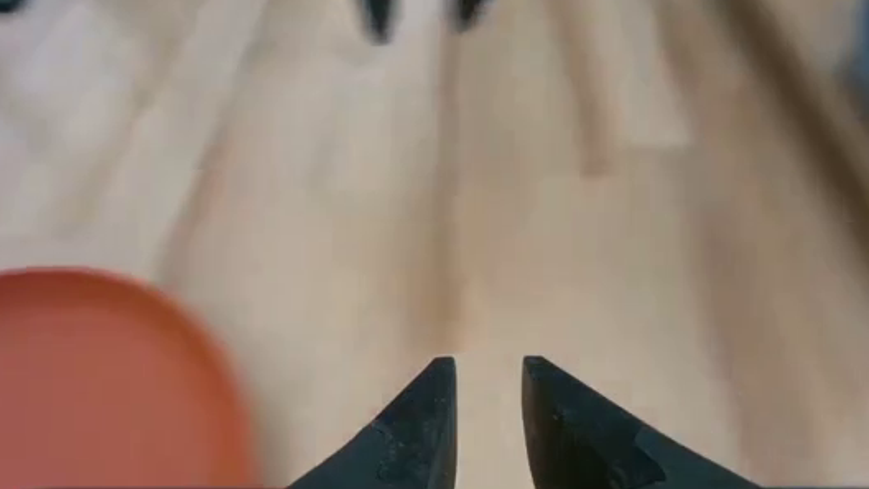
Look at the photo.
Work out how far the gripper fingertips are from the orange plate located at x=79, y=397. Use millimetres. Number only.
Answer:
186
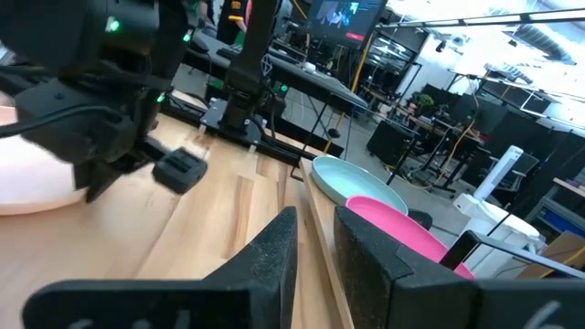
Work out how far the gripper fingertips are from the light blue plate located at x=342, y=179. Use millimetres. Number only.
Answer:
441
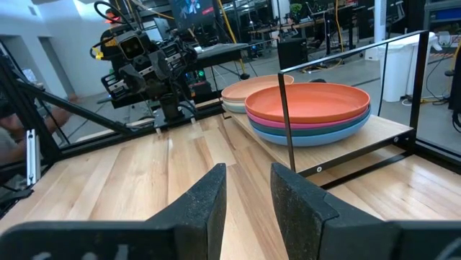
Work out how far the gripper fingertips are from the orange plate located at x=322, y=102. Use millimetres. Number only.
Answer:
371
